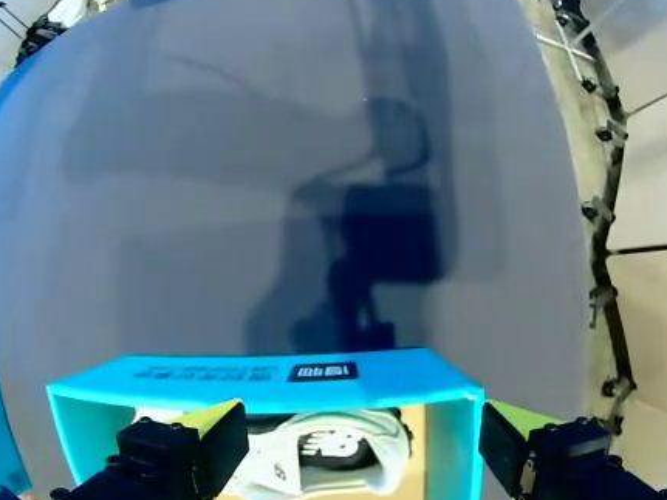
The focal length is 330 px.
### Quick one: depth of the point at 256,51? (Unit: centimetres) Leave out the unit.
37.0

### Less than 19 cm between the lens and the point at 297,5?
No

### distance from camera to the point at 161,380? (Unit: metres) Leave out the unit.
0.241

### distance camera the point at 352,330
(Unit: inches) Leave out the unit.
13.1

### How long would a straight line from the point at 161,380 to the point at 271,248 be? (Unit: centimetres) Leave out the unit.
17.3

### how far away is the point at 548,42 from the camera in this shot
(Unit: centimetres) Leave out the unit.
119.3

